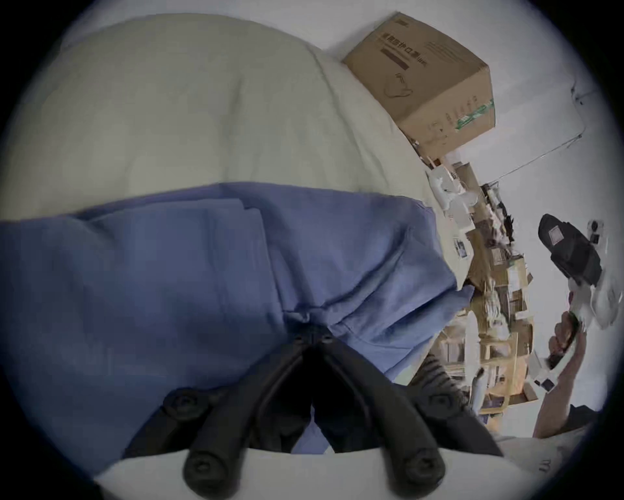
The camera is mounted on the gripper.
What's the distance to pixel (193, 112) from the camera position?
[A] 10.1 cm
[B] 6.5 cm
[A] 10.1 cm
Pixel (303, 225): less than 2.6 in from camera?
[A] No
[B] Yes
[A] No
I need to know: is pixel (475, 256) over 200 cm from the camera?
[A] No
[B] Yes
[A] No
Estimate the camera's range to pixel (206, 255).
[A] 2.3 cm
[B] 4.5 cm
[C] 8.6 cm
[C] 8.6 cm
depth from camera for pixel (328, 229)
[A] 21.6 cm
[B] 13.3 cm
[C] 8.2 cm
[B] 13.3 cm
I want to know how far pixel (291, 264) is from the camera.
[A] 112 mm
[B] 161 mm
[A] 112 mm
